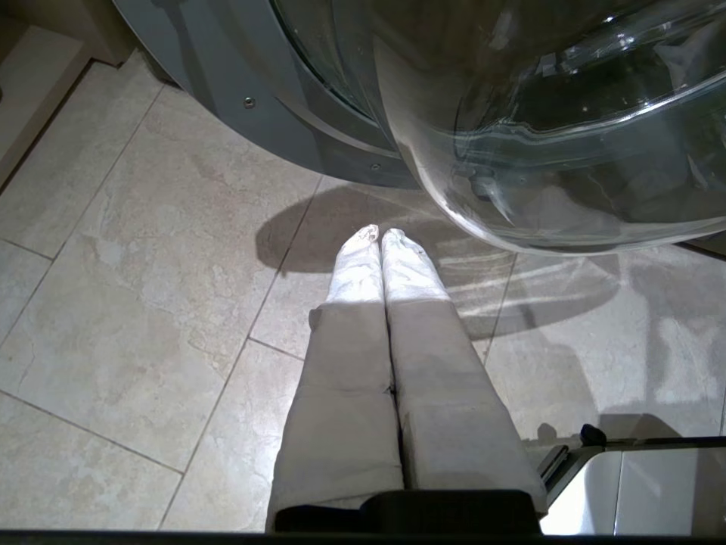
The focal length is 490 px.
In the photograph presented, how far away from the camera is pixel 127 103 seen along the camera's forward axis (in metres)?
0.874

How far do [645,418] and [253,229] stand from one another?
661mm

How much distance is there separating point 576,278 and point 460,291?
188 mm

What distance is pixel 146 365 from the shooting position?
2.422 ft

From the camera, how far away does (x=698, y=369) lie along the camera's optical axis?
0.759 m

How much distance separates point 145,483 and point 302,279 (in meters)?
0.379

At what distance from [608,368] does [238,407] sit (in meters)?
0.559

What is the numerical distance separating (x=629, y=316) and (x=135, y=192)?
83.0cm

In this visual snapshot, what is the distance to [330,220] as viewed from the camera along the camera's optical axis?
816mm

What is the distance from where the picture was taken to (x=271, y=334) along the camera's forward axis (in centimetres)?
76.1

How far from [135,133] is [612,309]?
0.855 m

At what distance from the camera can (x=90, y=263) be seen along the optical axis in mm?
785

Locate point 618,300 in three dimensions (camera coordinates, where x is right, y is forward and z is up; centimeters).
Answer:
(39.8, 79.4, -4.5)

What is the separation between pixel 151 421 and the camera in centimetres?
71.3

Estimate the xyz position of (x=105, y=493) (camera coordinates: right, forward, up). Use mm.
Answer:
(-373, 680, -319)

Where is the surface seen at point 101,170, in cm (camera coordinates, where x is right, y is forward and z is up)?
(-46.0, 83.4, 17.8)

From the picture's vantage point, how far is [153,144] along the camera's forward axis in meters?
0.850

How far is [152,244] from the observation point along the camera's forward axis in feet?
2.608
